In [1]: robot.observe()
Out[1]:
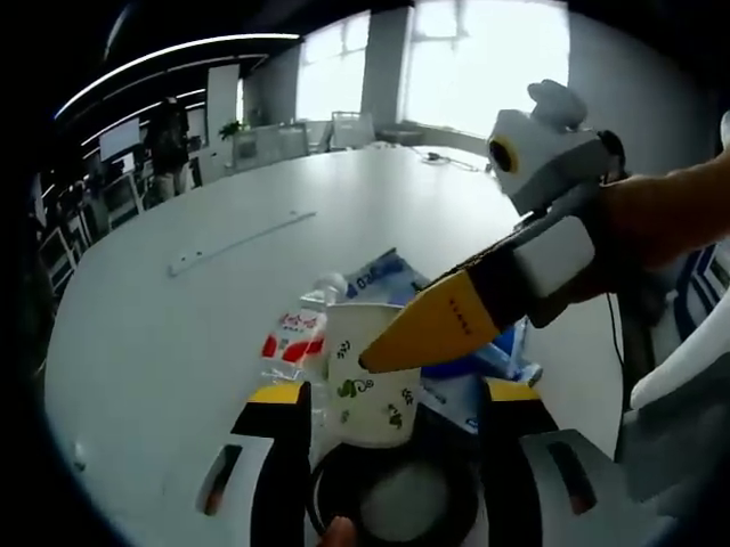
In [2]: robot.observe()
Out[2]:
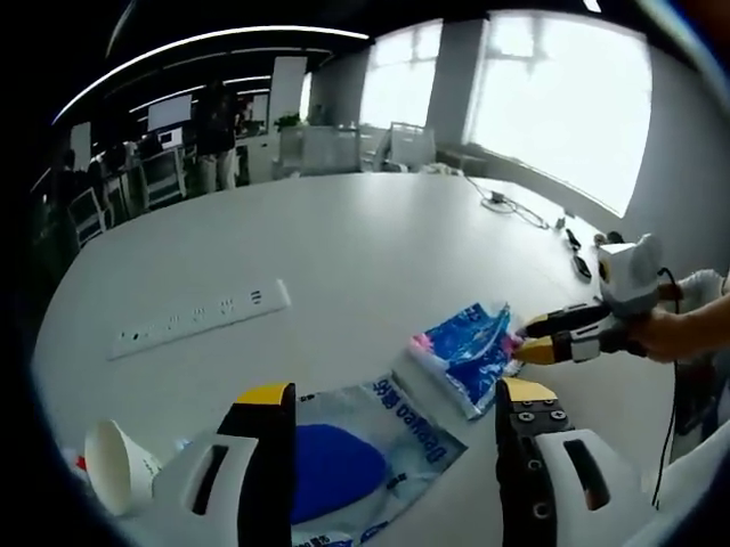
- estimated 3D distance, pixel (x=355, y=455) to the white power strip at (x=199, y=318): 241 millimeters
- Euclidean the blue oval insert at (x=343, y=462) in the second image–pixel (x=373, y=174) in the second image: 895 millimeters
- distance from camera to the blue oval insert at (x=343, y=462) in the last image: 139 millimeters
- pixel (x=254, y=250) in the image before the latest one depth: 325 millimeters
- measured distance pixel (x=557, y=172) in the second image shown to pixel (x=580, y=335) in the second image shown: 2021 millimeters
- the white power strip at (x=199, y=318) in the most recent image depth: 229 millimeters
